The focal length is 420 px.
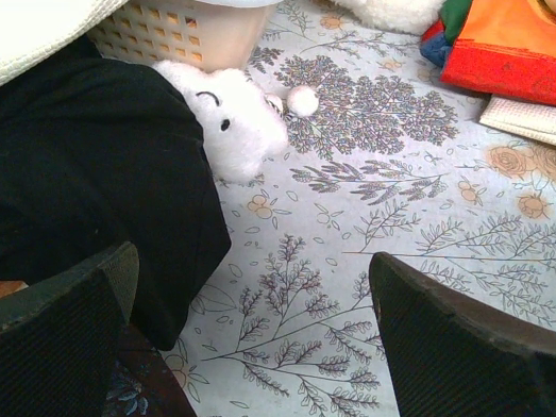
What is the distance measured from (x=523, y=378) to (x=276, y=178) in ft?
0.76

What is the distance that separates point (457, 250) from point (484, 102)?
0.14m

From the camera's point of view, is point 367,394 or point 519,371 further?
point 367,394

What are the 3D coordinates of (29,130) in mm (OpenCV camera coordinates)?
(-105, -33, 169)

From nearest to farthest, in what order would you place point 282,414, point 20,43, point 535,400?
point 535,400, point 20,43, point 282,414

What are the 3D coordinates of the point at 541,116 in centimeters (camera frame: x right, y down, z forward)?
(18.9, -6.6, 30.6)

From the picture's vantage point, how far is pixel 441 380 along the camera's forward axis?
95 millimetres

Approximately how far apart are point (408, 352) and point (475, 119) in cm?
26.7

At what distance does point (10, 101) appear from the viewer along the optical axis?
0.17m

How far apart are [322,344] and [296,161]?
5.05 inches

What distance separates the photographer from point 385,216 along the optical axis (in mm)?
279

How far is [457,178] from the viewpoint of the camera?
30.0 centimetres

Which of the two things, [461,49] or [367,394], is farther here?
[461,49]

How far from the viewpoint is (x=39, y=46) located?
0.15m

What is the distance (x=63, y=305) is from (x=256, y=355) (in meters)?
0.15

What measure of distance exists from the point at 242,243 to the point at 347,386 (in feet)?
0.34

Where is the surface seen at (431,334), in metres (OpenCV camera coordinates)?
(0.037, 0.030, 0.101)

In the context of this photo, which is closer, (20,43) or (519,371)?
(519,371)

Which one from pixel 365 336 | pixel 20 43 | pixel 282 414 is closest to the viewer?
pixel 20 43

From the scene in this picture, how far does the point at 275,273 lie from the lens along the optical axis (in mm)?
252

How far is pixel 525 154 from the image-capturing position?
314 mm

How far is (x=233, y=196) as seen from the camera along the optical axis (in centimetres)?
28.0

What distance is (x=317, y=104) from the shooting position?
0.32 metres
